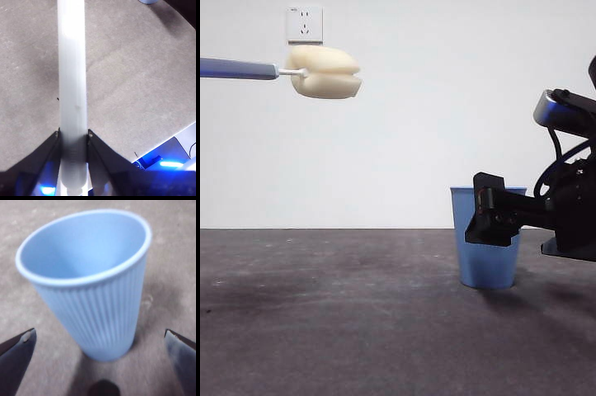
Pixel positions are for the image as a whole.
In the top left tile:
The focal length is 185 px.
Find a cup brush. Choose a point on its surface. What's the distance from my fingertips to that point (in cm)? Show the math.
Where the fingertips would meet: pixel (75, 142), depth ≈ 12.3 cm
Cup brush: pixel (72, 81), depth ≈ 11.4 cm
Ahead = object depth - fingertip depth = 11.4 - 12.3 = -0.9 cm
Right of the fingertips ≈ -0.2 cm
Down from the fingertips ≈ -4.0 cm
Straight-line distance = sqrt(ahead^2 + right^2 + down^2) = sqrt((-0.9)^2 + (-0.2)^2 + (-4.0)^2) = 4.1 cm
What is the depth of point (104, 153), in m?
0.09
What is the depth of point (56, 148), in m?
0.11
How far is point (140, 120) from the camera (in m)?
0.32
